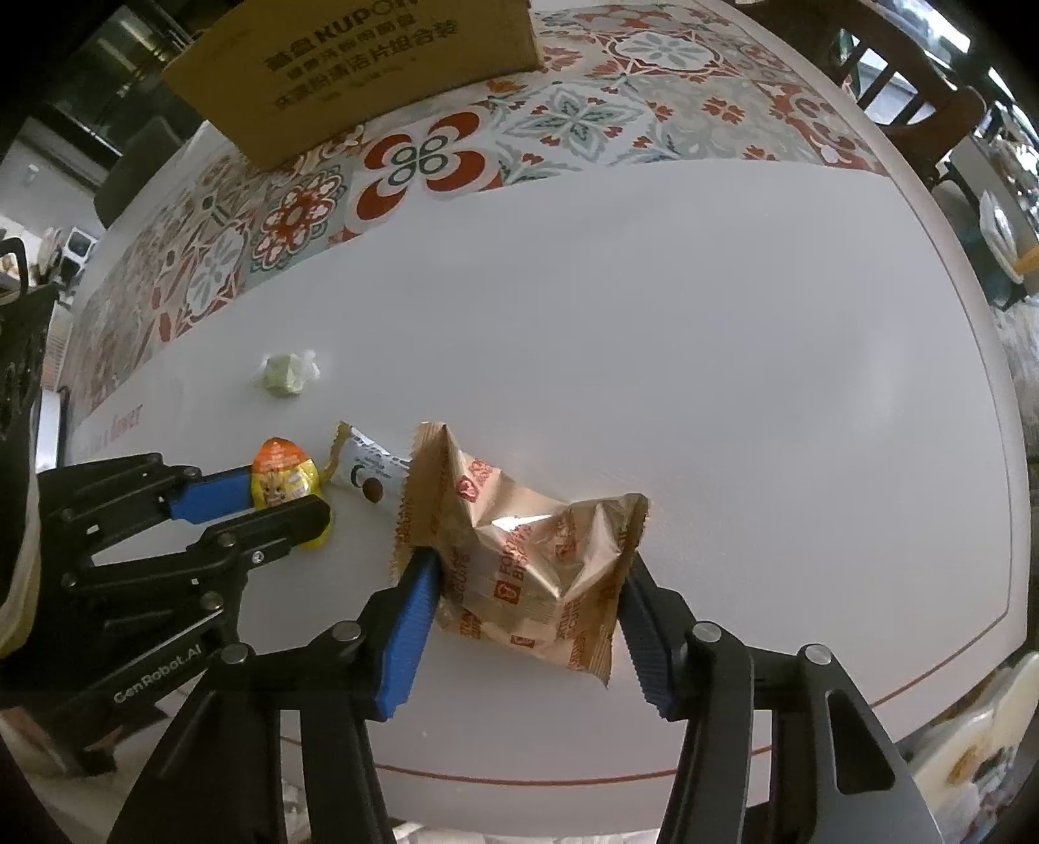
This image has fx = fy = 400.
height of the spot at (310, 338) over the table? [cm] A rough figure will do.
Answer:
0 centimetres
